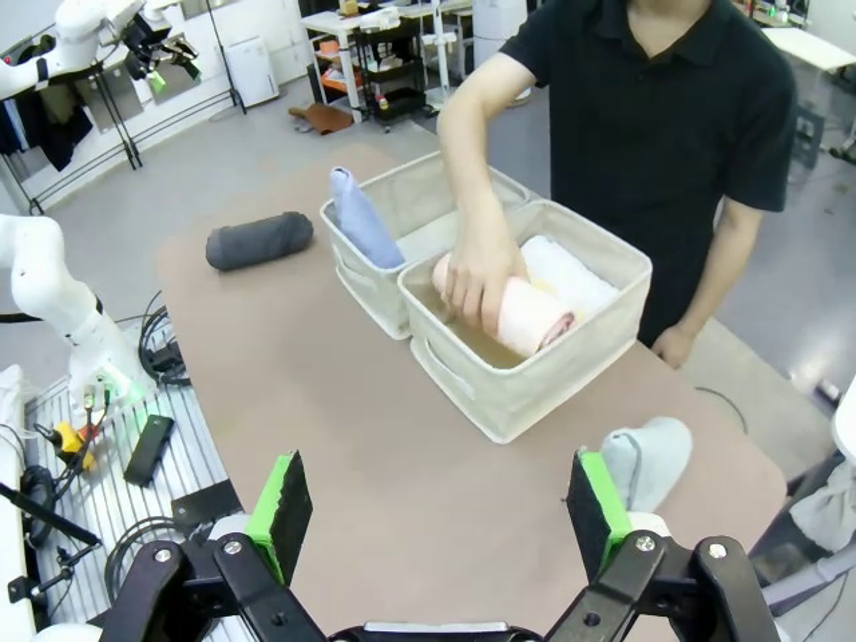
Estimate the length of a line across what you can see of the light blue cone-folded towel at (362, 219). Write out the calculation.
Actual size ≈ 6.0 cm
Endpoints: (342, 233), (375, 212)
Size in pixels = √((375 − 342)² + (233 − 212)²) = 39 px
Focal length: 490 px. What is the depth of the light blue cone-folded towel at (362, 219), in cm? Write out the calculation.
Distance from the camera = focal length × actual size ÷ size in pixels = 490 × 6.0 ÷ 39 = 75.4 cm
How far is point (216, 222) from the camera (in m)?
1.020
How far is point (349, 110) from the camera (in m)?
3.264
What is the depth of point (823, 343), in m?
1.641
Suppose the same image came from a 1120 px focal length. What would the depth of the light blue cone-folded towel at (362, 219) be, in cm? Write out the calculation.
Distance from the camera = focal length × actual size ÷ size in pixels = 1120 × 6.0 ÷ 39 = 172.3 cm
